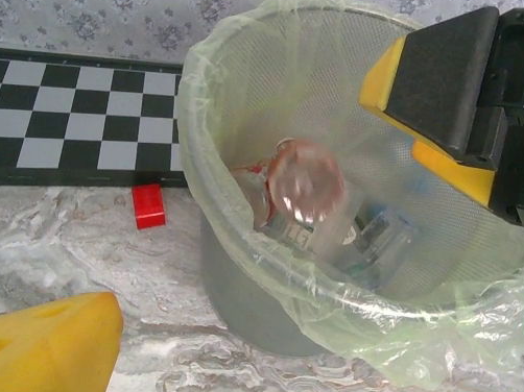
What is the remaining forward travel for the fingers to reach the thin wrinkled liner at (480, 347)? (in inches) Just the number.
3.4
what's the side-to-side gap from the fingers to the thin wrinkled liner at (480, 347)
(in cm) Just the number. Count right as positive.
8.5
